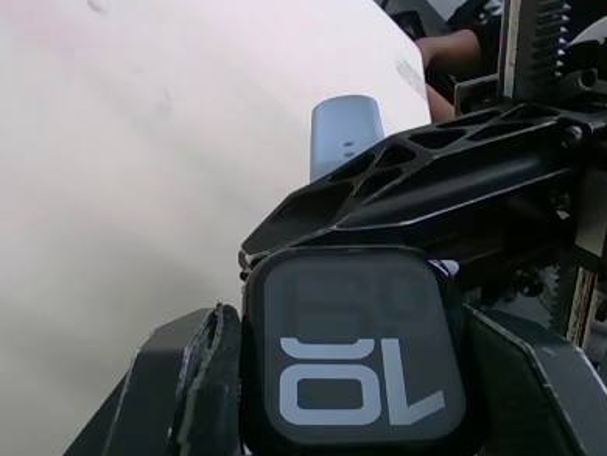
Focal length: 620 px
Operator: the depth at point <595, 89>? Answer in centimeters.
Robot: Approx. 14.4 centimeters.
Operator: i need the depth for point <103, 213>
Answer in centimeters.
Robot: Approx. 20.8 centimeters.
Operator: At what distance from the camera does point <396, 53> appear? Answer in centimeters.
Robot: Approx. 60.0 centimeters.
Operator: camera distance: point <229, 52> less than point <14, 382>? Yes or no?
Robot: No.
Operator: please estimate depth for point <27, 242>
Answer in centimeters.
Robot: Approx. 17.9 centimeters.
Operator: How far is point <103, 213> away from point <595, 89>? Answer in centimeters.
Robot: Approx. 15.1 centimeters.
